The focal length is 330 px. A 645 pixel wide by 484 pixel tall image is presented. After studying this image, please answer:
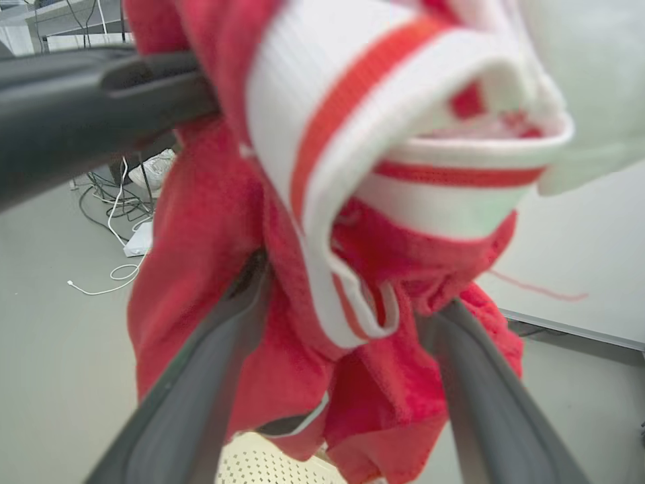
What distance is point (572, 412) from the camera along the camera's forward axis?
1.786 feet

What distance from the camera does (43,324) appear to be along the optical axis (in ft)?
2.933

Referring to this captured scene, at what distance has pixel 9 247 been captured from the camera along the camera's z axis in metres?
1.299

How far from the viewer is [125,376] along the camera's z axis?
0.718 metres

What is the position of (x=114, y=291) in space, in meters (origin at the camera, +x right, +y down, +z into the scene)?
(-0.603, 0.143, 0.982)

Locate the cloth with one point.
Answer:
[347,255]

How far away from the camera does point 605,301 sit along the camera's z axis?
0.556m

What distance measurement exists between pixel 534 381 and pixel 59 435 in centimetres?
90.2

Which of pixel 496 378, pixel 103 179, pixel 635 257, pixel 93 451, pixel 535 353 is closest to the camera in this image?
pixel 496 378

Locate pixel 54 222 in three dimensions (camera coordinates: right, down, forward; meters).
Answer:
(-1.139, -0.081, 1.432)

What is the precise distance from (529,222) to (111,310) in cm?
102.6

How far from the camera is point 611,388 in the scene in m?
0.567

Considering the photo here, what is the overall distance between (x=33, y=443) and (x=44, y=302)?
49.7cm

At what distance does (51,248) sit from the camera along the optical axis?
1250 millimetres

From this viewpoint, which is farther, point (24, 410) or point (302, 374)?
point (24, 410)

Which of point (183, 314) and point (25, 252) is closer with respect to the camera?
point (183, 314)

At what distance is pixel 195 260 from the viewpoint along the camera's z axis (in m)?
0.093

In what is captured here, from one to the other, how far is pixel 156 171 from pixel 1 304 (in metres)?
0.655
